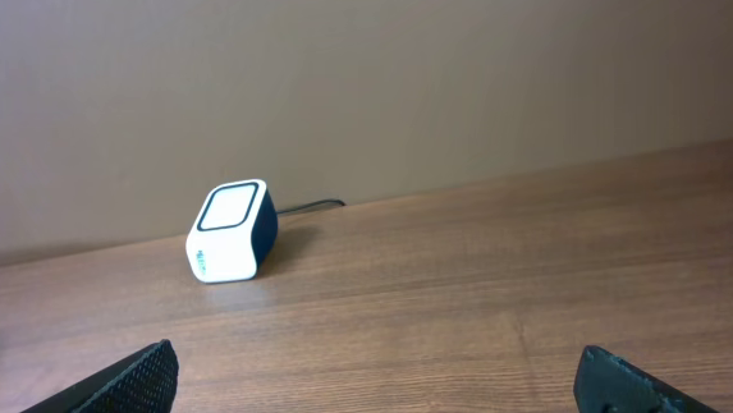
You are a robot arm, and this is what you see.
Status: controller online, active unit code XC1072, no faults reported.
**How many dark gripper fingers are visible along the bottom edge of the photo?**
Two

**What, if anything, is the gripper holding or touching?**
Nothing

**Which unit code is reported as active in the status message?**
XC1072

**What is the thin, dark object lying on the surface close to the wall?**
A cable

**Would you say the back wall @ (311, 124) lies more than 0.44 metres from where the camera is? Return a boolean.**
True

